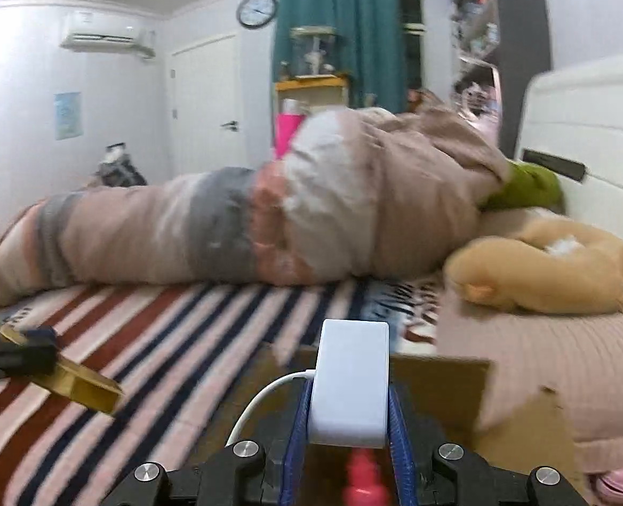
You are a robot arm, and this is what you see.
measured depth of the point at (532, 172): 689 mm
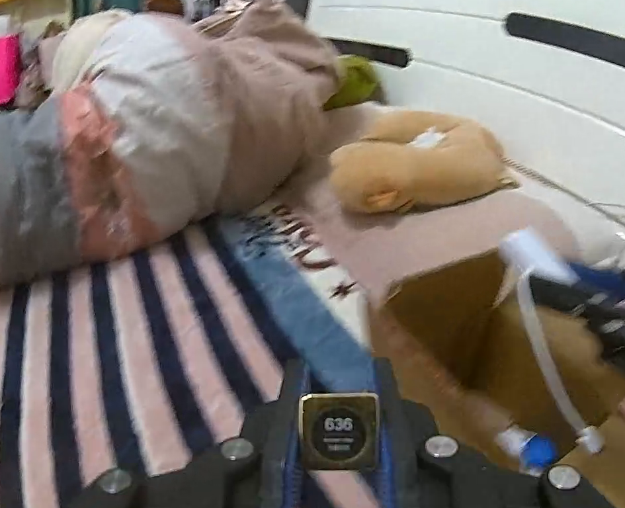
measured depth of the point at (567, 12): 560 mm
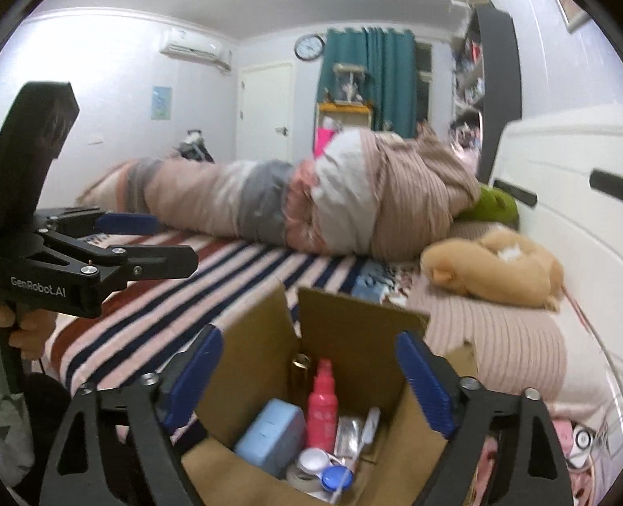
measured depth of the point at (261, 81): 2931 mm
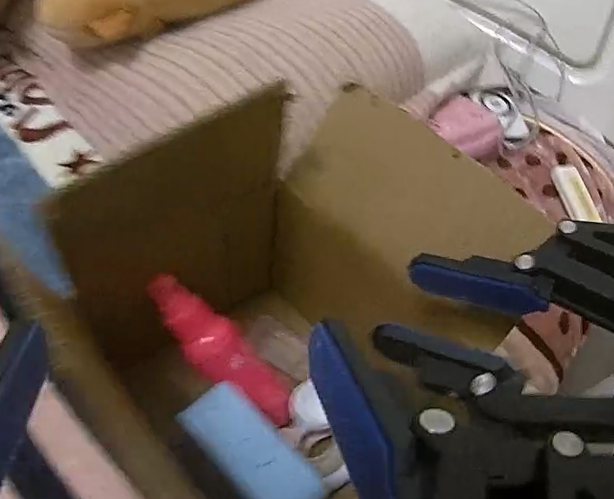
measured depth of the point at (568, 47): 490 mm
